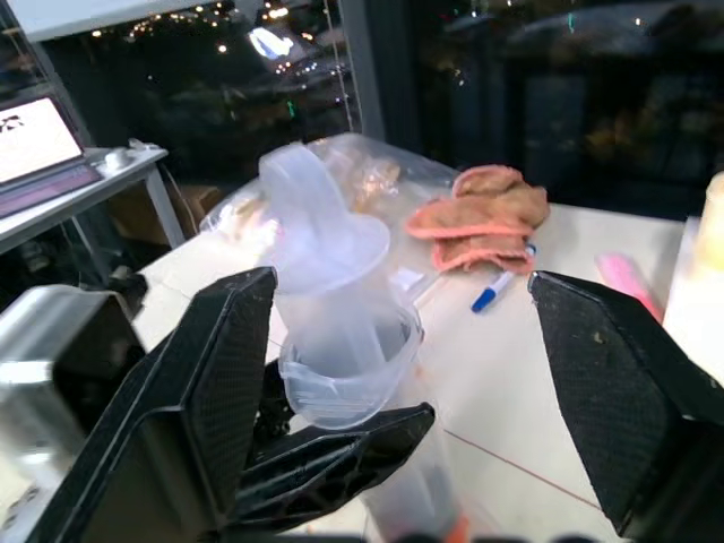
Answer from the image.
Q1. Am I right that the surface at column 318, row 354 is closer to the camera than the surface at column 508, row 238, or not?
A1. Yes.

Q2. Is the surface at column 326, row 513 in excess of 19 centimeters from the lens?
A2. No.

Q3. So how far away from us is the surface at column 287, row 490 in this picture?
A3. Approximately 12.0 centimeters.

Q4. Estimate how far from the lens the surface at column 82, row 312 is.
A4. Approximately 14.1 centimeters.

Q5. Is the surface at column 431, row 233 out past 80 centimeters from the camera?
A5. No.

Q6. Please tell me the depth of the surface at column 691, row 225 as seen from the camera.
A6. Approximately 43.0 centimeters.

